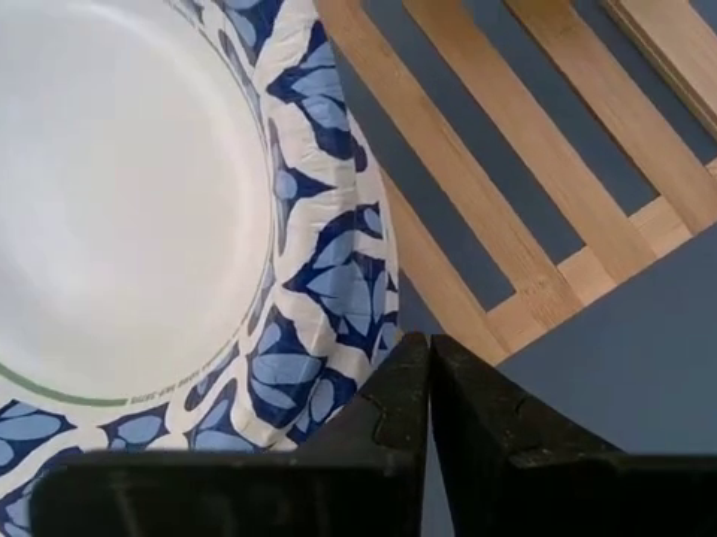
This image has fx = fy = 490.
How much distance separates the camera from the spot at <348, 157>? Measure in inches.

Roughly 3.7 in from the viewpoint.

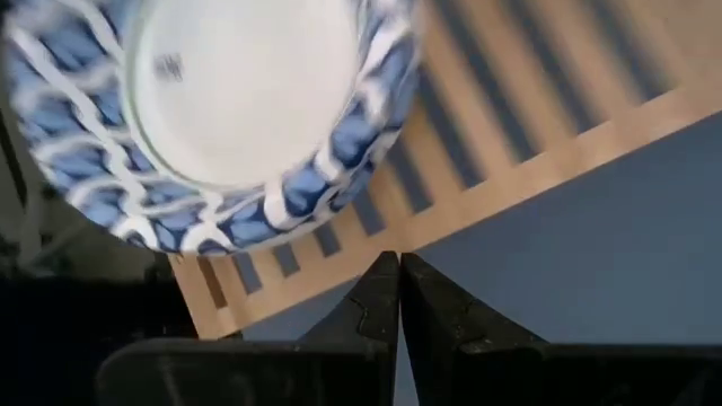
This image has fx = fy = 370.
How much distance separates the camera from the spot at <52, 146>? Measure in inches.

Roughly 5.7 in from the viewpoint.

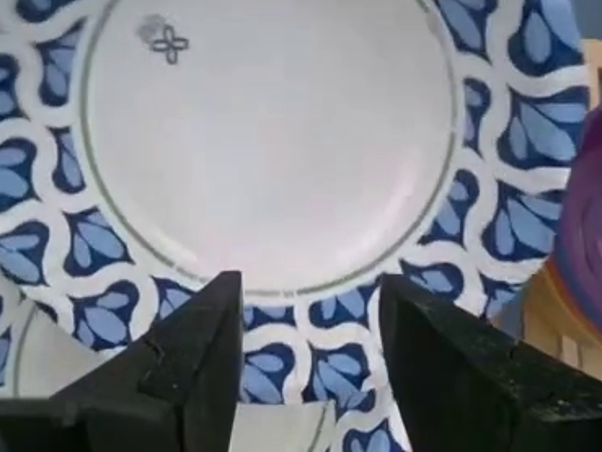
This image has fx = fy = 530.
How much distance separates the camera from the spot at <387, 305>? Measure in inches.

Roughly 3.8 in from the viewpoint.

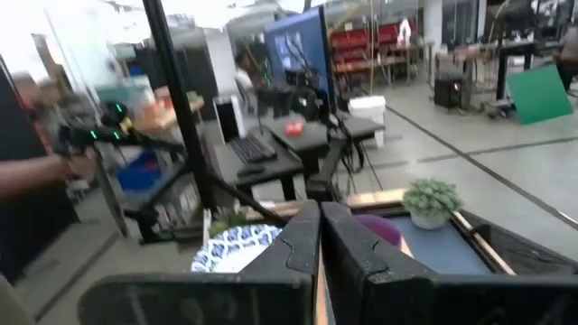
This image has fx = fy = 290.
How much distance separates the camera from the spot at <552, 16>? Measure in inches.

Roughly 150.8 in from the viewpoint.

